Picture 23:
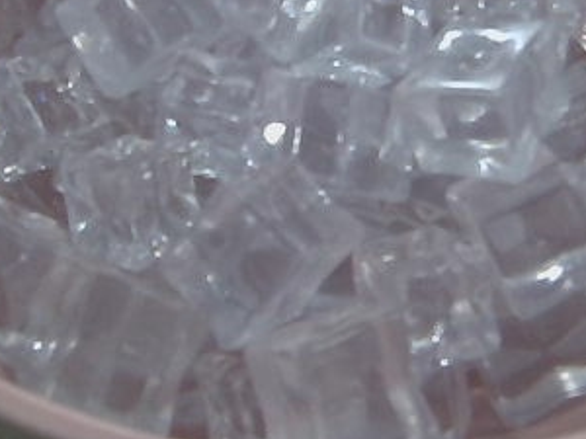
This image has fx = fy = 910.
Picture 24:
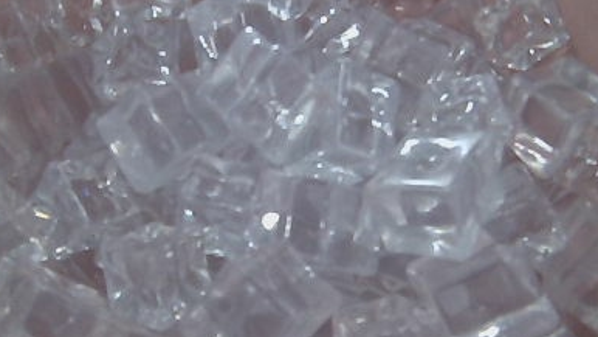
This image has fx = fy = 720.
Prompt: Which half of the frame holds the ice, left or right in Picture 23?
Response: left

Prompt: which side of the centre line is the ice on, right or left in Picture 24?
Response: left

